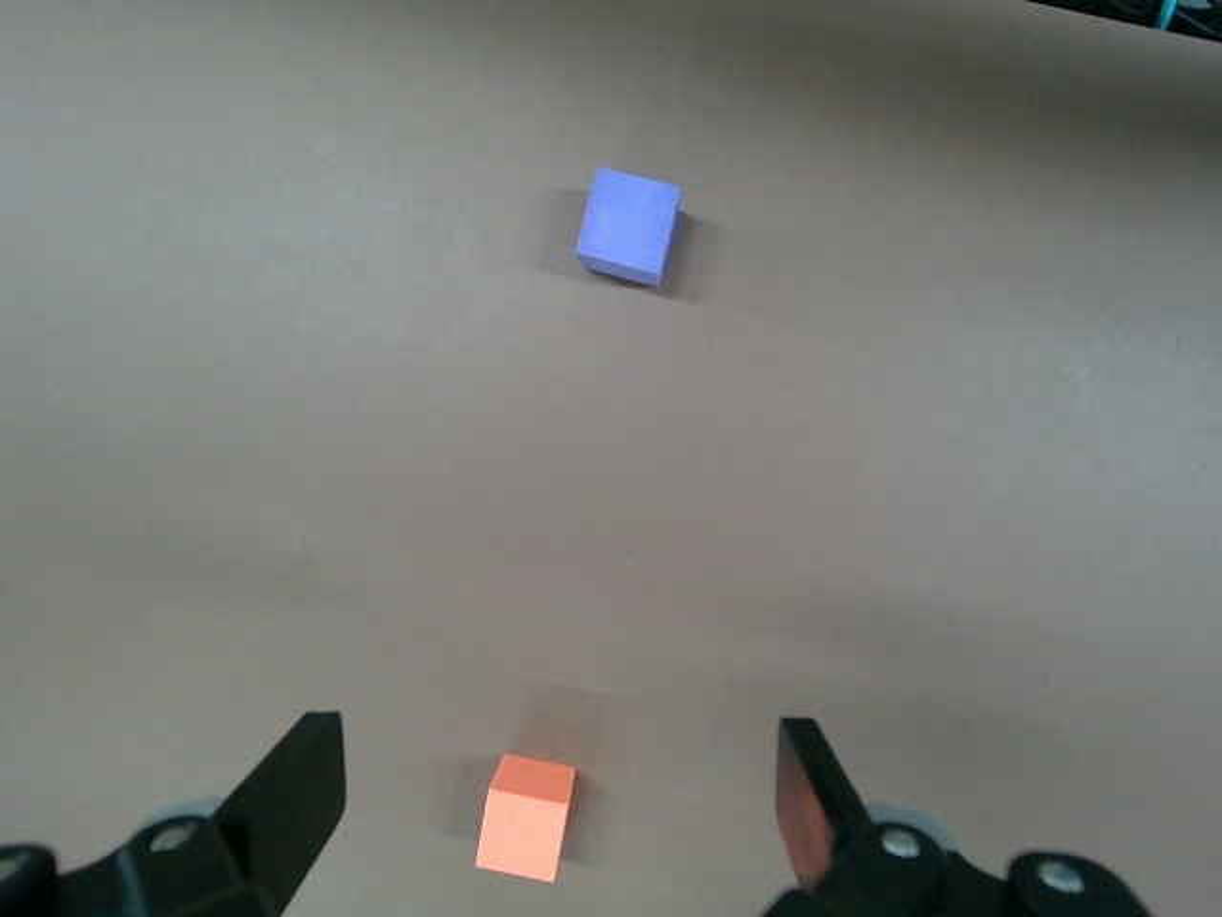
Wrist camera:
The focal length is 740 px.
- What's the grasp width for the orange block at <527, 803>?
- 0.058 metres.
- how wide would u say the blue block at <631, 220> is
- 0.059 metres.
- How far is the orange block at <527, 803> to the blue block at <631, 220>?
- 0.426 metres.
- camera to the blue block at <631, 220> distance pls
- 0.499 metres.
